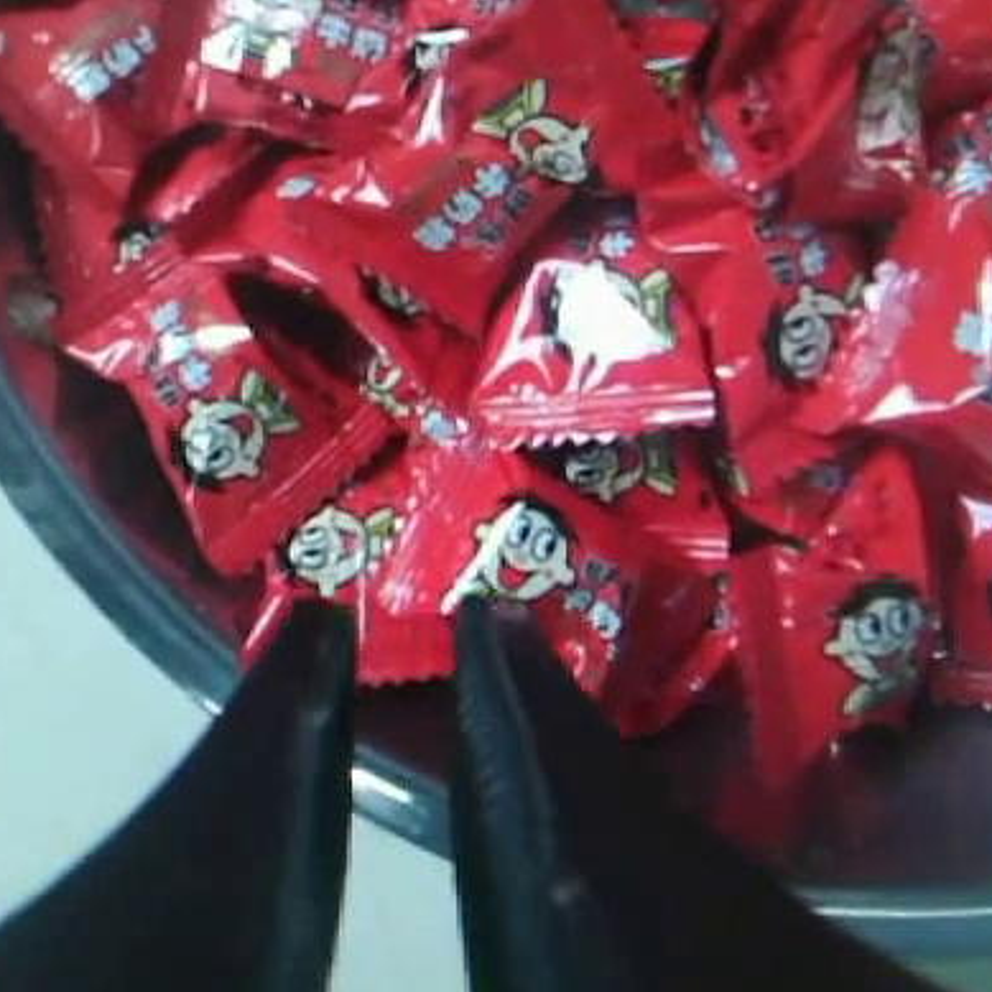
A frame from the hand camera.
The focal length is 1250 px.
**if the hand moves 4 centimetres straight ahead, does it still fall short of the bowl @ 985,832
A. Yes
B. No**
B.

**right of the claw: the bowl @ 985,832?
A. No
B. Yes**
B.

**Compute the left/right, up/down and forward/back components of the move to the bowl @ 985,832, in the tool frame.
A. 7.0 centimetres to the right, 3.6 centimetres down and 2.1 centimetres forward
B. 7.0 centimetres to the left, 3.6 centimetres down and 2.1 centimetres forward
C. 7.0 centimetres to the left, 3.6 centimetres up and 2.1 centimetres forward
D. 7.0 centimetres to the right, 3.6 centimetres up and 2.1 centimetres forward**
A.

